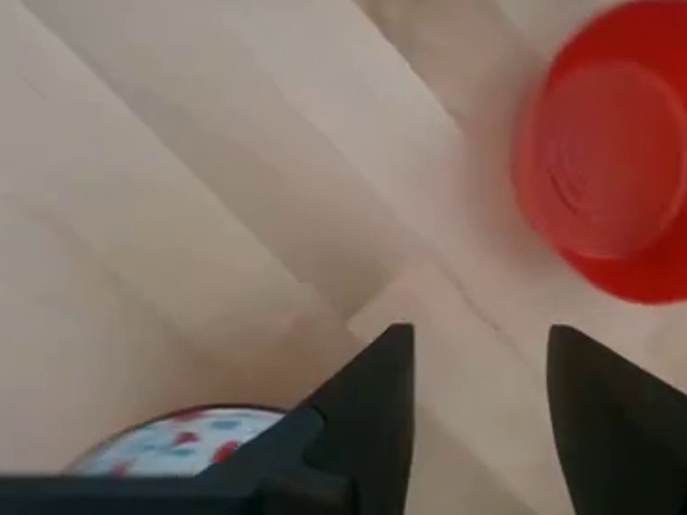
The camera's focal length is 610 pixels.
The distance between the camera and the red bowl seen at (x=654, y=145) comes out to 260 millimeters.
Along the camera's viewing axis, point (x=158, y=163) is 241 millimeters out.
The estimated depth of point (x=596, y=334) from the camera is 259 millimeters.
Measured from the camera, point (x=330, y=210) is 247 millimeters away.
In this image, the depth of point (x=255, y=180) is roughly 244 millimeters.
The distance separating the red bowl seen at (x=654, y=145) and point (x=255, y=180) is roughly 176 millimeters.
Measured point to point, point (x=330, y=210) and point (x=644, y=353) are 155 millimeters apart.
